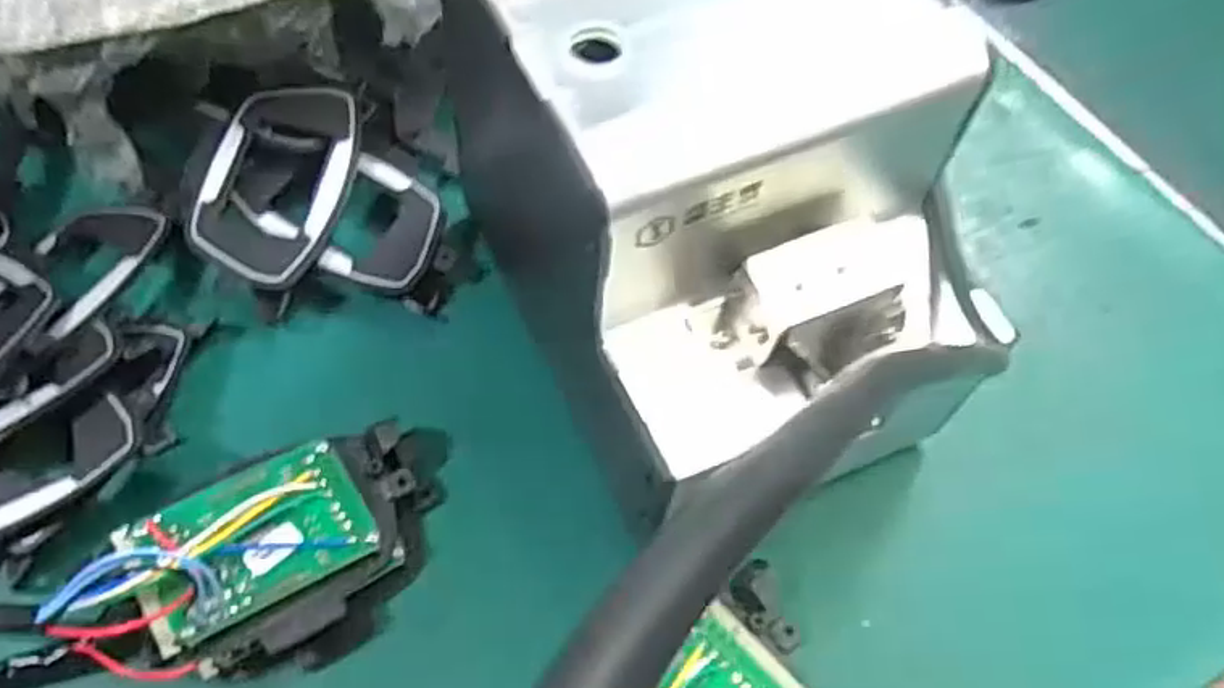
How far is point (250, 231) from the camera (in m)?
0.397
